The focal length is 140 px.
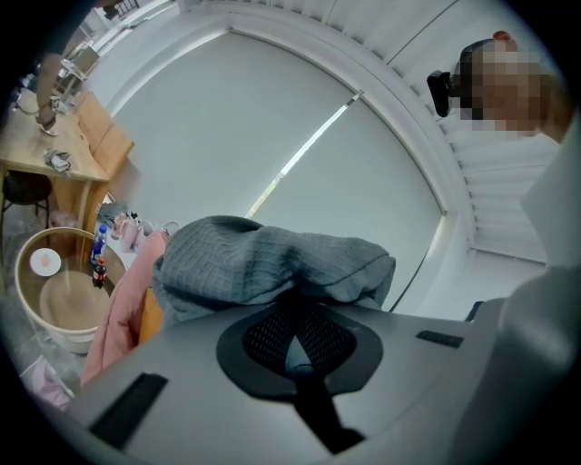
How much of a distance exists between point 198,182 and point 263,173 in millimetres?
434

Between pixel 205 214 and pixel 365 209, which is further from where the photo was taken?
pixel 365 209

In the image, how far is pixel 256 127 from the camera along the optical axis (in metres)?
0.799

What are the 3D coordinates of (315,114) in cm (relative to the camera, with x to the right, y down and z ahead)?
(17.8, -87.8, 86.2)

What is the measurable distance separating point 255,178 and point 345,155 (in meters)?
0.677

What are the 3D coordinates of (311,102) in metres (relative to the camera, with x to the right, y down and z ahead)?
(0.155, -1.009, 0.848)

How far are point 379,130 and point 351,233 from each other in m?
1.001

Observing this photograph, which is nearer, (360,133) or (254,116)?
(254,116)

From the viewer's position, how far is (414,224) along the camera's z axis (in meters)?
1.113

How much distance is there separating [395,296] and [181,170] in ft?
7.203

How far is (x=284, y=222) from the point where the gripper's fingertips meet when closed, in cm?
76.7

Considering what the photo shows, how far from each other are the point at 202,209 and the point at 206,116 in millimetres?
675

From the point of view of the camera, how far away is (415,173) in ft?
3.503

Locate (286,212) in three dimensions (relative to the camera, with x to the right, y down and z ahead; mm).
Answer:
(-36, -106, 867)

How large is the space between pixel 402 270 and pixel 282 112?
177.2cm

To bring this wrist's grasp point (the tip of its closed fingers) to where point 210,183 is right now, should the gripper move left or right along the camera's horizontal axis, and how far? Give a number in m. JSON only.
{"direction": "left", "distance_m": 0.533}

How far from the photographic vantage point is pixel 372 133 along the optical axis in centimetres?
95.0

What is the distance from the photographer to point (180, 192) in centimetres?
74.2

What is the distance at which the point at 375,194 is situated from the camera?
989 millimetres

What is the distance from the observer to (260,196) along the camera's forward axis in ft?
2.747

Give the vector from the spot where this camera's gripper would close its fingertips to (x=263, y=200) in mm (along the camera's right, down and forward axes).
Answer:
(-186, -238, 728)

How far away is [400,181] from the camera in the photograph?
1034mm

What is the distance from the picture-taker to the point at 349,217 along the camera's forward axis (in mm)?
960
